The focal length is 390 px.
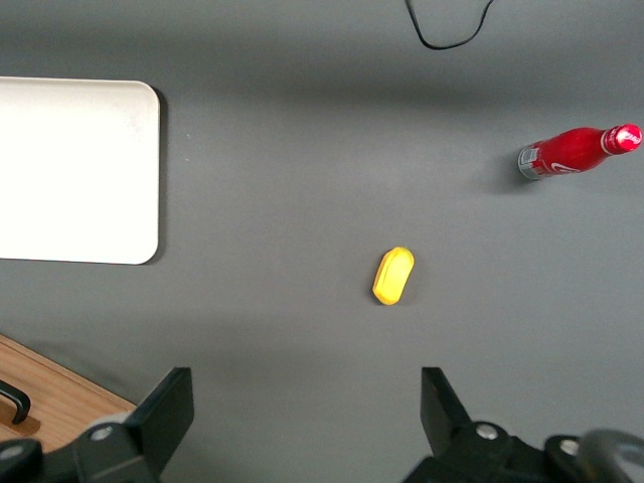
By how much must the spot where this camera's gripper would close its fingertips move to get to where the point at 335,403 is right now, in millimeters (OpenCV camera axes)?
(23, 189, 427)

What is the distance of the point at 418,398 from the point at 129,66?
0.65m

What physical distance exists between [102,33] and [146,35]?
0.211 ft

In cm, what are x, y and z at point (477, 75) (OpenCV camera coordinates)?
(21.6, -23.8, 55.1)

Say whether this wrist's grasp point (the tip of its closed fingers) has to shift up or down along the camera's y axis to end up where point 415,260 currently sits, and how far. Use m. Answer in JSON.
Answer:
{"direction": "up", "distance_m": 0.027}

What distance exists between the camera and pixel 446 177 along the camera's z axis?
1.838ft

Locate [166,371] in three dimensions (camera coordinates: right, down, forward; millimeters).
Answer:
(-242, 196, 583)

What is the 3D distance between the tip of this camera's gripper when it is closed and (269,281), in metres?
0.42

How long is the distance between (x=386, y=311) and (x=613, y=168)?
387 millimetres

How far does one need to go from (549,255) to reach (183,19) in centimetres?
63.2

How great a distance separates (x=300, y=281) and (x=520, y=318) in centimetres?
33.1

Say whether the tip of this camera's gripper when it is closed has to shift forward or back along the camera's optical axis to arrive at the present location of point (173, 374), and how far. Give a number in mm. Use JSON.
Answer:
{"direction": "back", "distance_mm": 22}

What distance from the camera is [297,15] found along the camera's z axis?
55.1 cm

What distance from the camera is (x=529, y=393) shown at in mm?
578

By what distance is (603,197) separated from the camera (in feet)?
1.83

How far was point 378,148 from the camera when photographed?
1.835ft

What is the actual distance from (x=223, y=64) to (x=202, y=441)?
563 millimetres

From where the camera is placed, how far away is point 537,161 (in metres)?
0.51

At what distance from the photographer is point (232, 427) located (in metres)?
0.59

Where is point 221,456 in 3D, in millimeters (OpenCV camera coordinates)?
(-160, 328, 589)

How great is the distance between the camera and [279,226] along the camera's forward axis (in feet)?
1.86

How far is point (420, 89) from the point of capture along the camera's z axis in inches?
21.79
